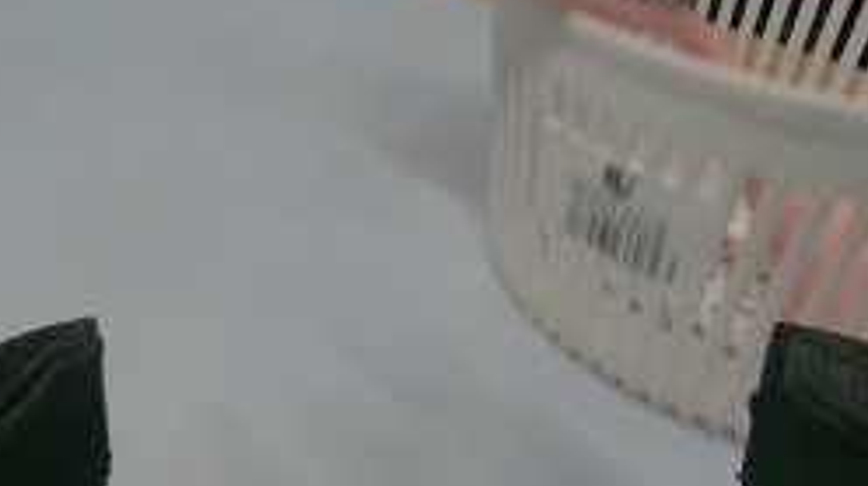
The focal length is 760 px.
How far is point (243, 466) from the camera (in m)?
0.205
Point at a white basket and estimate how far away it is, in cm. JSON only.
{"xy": [841, 187], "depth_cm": 14.1}
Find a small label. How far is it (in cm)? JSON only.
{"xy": [652, 229], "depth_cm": 17.1}
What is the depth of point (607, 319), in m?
0.201
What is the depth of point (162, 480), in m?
0.203
